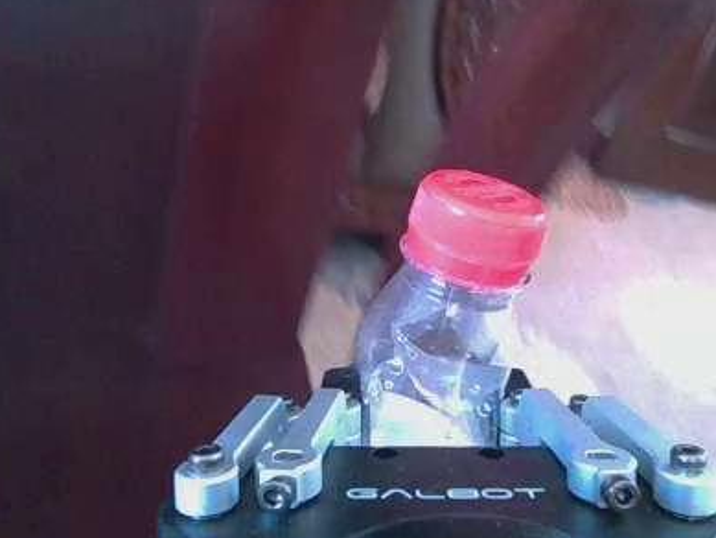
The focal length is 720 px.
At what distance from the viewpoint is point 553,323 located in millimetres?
1270

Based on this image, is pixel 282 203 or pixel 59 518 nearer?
pixel 59 518

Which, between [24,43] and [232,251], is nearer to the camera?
[24,43]

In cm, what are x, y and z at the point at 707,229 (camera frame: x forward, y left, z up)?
(181.1, -90.1, 10.2)

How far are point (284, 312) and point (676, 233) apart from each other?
1248mm

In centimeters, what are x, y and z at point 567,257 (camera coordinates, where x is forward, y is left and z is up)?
(149.5, -44.0, 2.6)

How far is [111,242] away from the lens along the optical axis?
75.3 centimetres

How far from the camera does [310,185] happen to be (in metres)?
0.776

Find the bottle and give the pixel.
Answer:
(450, 306)

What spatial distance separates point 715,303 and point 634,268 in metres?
0.180

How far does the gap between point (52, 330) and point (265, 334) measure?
0.768 ft

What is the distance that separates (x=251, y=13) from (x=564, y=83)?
1.320 ft

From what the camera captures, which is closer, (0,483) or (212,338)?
(0,483)

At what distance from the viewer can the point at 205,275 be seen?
31.72 inches

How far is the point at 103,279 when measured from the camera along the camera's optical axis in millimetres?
775

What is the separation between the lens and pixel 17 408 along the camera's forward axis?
2.390 feet

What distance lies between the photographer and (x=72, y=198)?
708 mm

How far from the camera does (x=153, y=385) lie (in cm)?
80.0
